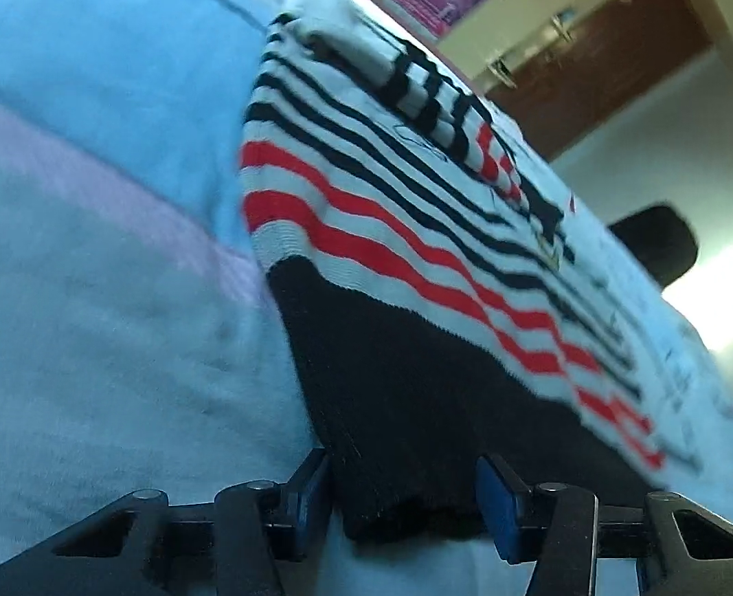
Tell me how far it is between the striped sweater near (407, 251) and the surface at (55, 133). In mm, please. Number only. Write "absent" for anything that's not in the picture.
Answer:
181
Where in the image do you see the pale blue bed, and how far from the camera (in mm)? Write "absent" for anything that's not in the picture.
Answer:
(29, 210), 126 millimeters
